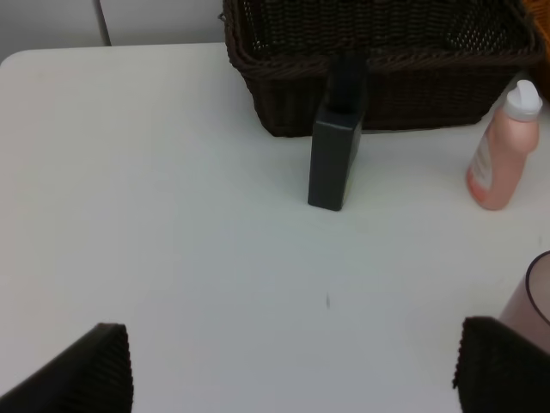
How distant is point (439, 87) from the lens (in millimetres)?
503

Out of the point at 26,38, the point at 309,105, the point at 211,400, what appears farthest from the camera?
the point at 26,38

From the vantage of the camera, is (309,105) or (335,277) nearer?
(335,277)

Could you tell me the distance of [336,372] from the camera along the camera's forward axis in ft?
1.265

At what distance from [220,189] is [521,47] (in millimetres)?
322

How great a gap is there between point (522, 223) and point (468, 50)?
8.92 inches

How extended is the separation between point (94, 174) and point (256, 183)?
158mm

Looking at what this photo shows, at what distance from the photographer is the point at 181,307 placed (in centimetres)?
41.9

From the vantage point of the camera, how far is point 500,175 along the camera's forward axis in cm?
45.6

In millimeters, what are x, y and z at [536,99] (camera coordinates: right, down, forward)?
(202, -80, 405)

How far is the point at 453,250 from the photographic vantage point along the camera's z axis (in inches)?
18.05

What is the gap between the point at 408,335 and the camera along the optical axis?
406 mm

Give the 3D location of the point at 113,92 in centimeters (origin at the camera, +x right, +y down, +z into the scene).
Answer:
(-18.1, -12.6, 59.3)

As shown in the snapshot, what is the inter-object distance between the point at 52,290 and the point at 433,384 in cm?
30.4

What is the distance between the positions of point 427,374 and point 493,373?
310 mm

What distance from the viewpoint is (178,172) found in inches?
20.27

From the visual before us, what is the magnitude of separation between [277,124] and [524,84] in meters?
0.226

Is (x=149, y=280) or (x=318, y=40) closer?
(x=149, y=280)

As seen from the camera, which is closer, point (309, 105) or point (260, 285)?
point (260, 285)

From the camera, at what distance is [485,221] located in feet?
1.576

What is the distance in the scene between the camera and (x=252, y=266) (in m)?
0.444

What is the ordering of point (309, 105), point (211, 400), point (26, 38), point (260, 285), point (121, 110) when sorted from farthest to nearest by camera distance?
1. point (26, 38)
2. point (121, 110)
3. point (309, 105)
4. point (260, 285)
5. point (211, 400)

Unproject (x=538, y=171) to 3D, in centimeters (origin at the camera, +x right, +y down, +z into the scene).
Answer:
(26.1, -3.2, 52.2)
